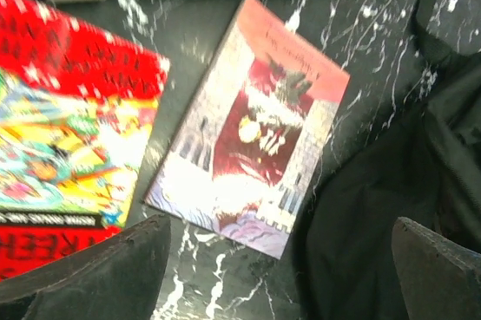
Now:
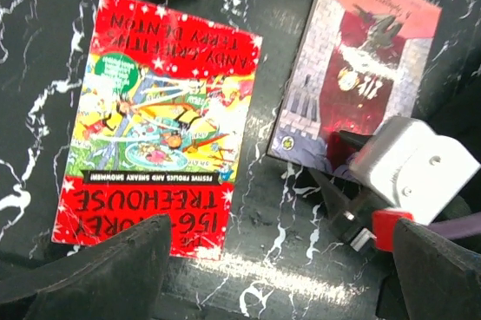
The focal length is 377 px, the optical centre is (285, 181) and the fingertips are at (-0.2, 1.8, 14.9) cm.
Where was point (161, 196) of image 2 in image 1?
[20, 242]
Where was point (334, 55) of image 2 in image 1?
[238, 101]
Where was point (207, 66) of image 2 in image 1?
[99, 85]
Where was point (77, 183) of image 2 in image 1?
out of view
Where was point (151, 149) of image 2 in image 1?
[11, 180]
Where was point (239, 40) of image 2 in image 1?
[142, 60]
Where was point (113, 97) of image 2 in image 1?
out of view
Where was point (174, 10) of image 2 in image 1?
[63, 15]
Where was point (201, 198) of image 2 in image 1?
[77, 245]
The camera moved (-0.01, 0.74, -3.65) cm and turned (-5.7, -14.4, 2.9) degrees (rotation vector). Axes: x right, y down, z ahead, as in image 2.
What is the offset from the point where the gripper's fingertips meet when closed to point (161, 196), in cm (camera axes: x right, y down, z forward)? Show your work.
In image 1: (20, 242)
Lens distortion: small, but the shift is too small to rely on once the turn is undone
Depth by eye ≈ 30.7 cm
Right of the camera = (x − centre x) × depth ÷ focal length = (161 − 285) × 30.7 ÷ 377 = -10.1 cm
Down from the camera = (y − centre y) × depth ÷ focal length = (196 − 181) × 30.7 ÷ 377 = 1.2 cm
Offset = (right, down, depth) − fingertips = (-10.1, 1.2, 30.7) − (-0.2, 1.8, 14.9) = (-9.9, -0.6, 15.8) cm
Is that point where the fingertips would close? no
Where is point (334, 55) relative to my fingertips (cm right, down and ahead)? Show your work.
In image 1: (238, 101)
Lens distortion: small
Without the rotation = (238, 101) rotated by (5.7, 14.4, -2.9) degrees = (328, 61)
Disparity in x = 328 − 334 = -6 px, too small to triangulate
Depth by eye ≈ 35.7 cm
Right of the camera = (x − centre x) × depth ÷ focal length = (334 − 285) × 35.7 ÷ 377 = 4.6 cm
Down from the camera = (y − centre y) × depth ÷ focal length = (55 − 181) × 35.7 ÷ 377 = -11.9 cm
Offset = (right, down, depth) − fingertips = (4.6, -11.9, 35.7) − (-0.2, 1.8, 14.9) = (4.8, -13.7, 20.8) cm
Is that point where the fingertips would close? no
